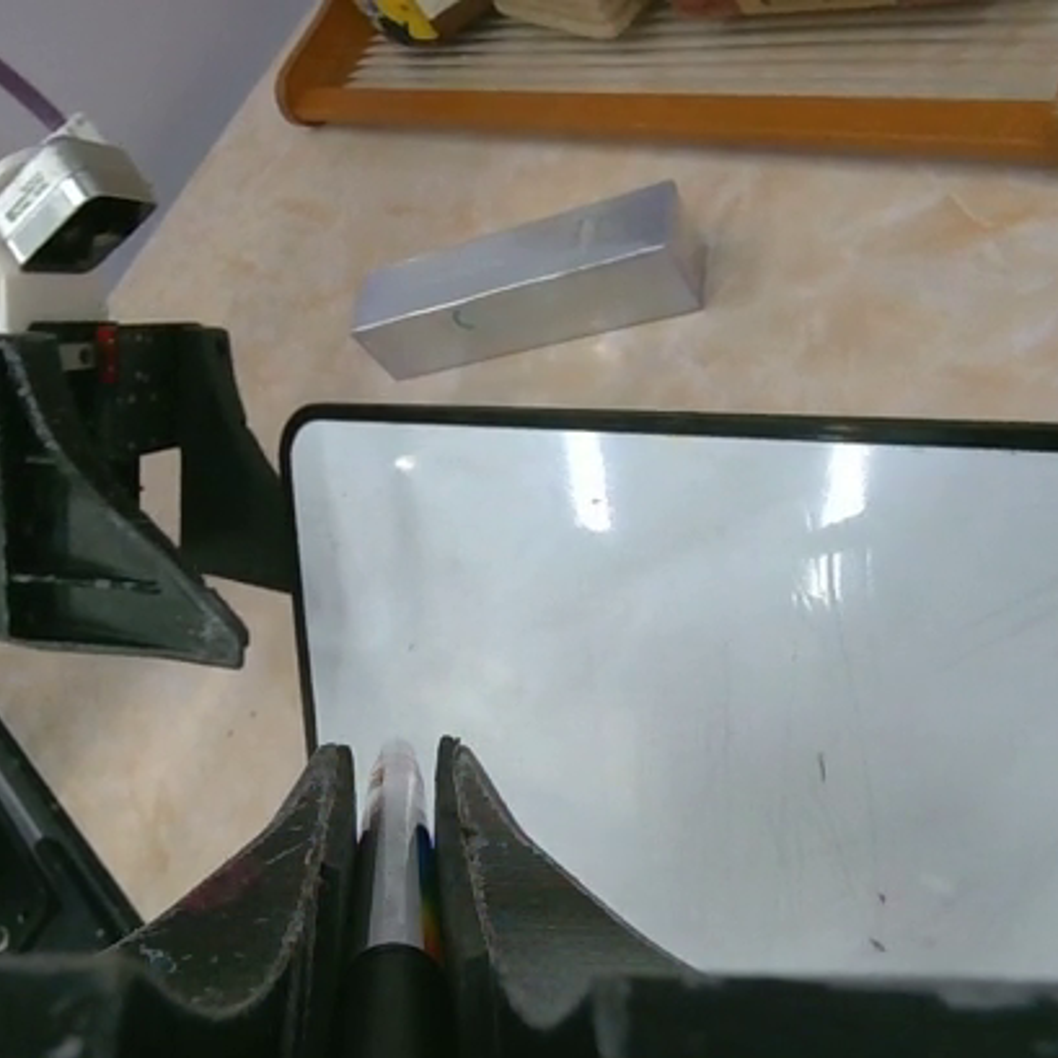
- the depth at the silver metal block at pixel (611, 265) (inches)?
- approx. 17.1in
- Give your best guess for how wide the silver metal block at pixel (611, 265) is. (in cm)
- approx. 5.4cm
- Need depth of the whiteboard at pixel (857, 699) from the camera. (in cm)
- approx. 23.9cm
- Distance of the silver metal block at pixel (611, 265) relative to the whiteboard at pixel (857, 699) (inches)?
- approx. 10.3in
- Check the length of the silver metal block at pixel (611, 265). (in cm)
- approx. 16.9cm
